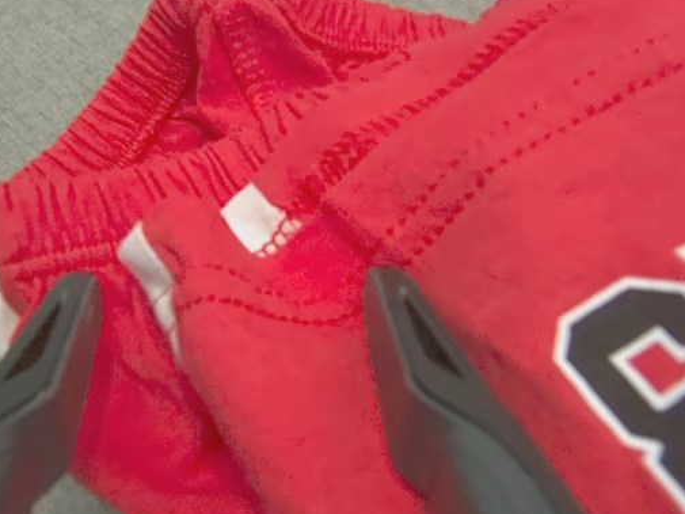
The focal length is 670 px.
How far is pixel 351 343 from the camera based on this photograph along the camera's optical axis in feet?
0.350

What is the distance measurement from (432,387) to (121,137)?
0.098 metres

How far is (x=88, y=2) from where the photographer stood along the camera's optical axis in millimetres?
208

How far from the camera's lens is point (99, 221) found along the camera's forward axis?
4.55 inches

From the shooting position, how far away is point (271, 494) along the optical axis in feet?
0.311

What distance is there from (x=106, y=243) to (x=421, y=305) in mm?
55

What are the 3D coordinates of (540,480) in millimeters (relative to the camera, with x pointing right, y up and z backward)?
(20, -24, -76)

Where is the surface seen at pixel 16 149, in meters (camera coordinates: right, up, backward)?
(-0.086, 0.028, -0.165)

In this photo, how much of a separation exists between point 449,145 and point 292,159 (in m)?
0.027

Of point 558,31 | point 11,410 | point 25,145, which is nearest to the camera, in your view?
point 11,410

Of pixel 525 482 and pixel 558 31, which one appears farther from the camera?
pixel 558 31

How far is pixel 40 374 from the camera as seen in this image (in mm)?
80

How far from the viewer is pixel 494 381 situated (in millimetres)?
95

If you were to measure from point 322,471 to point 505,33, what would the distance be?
83 mm

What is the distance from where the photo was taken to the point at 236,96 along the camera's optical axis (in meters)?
0.147

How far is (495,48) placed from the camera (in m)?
0.125

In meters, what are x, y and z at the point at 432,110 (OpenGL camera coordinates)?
(0.015, 0.025, -0.119)

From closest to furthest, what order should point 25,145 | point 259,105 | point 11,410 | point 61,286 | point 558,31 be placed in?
point 11,410, point 61,286, point 558,31, point 259,105, point 25,145

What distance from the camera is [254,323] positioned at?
10.4cm

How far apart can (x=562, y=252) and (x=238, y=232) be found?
5.1 centimetres

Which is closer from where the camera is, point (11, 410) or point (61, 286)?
point (11, 410)

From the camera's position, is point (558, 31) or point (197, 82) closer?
point (558, 31)
